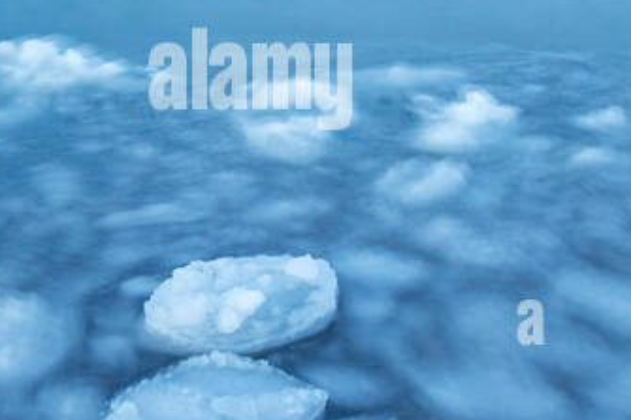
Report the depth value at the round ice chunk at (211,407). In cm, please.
It's 298.3 cm away.
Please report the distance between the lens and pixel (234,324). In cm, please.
It's roughly 328.8 cm from the lens.
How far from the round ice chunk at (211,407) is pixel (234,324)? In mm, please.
Roughly 343 mm.
